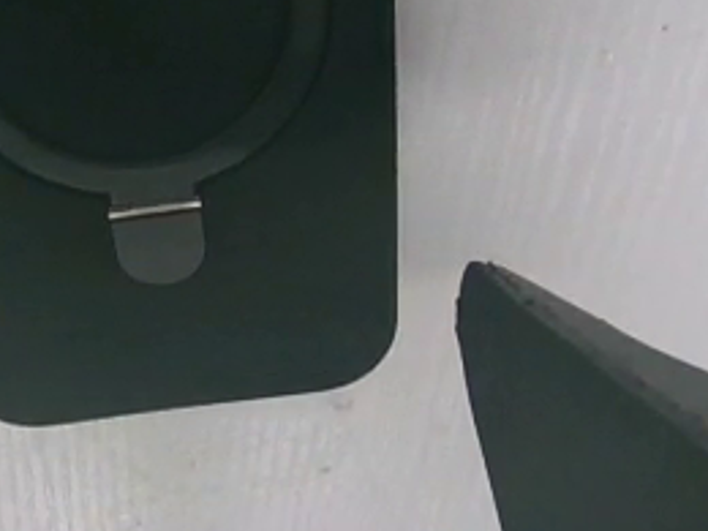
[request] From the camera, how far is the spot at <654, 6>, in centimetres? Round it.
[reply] 17 centimetres
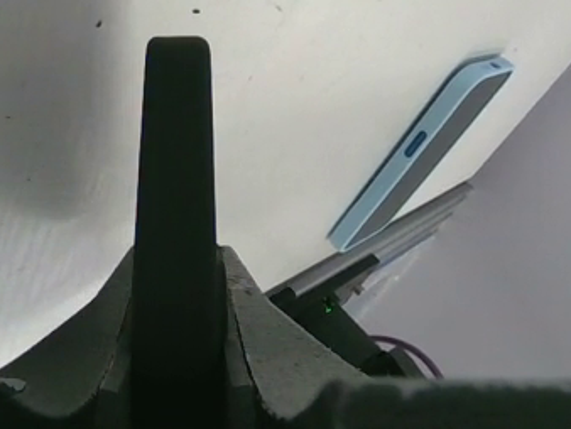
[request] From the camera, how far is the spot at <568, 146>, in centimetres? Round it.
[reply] 71 centimetres
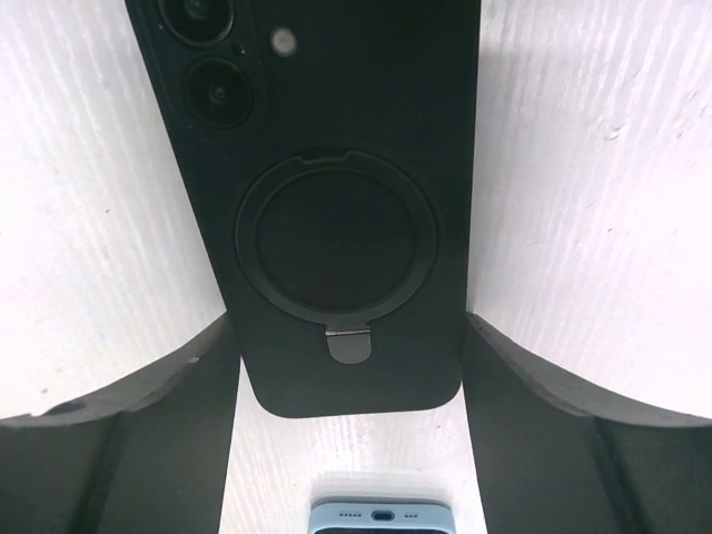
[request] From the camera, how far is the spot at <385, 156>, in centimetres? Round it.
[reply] 11 centimetres
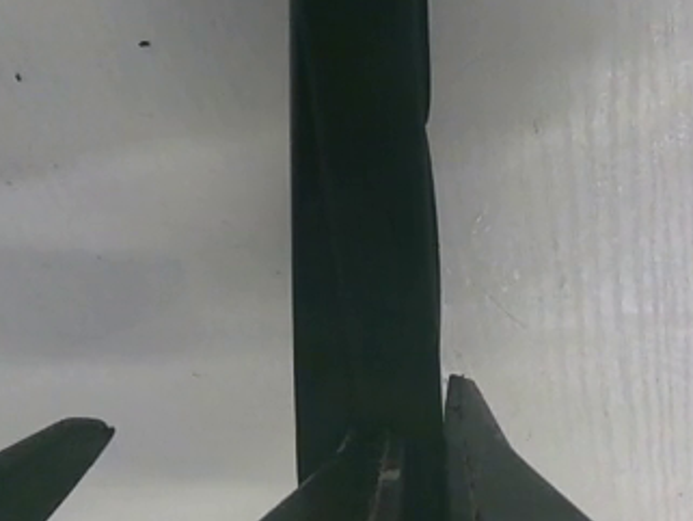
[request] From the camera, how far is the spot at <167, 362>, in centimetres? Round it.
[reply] 24 centimetres
